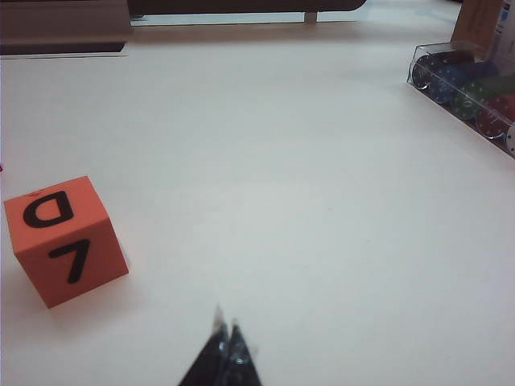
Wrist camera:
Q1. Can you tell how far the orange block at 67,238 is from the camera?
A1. about 206 mm

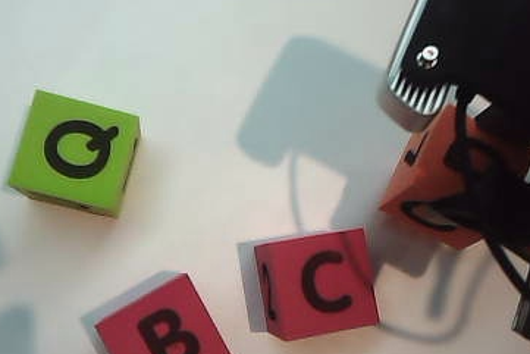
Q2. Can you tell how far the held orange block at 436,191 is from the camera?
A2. about 323 mm

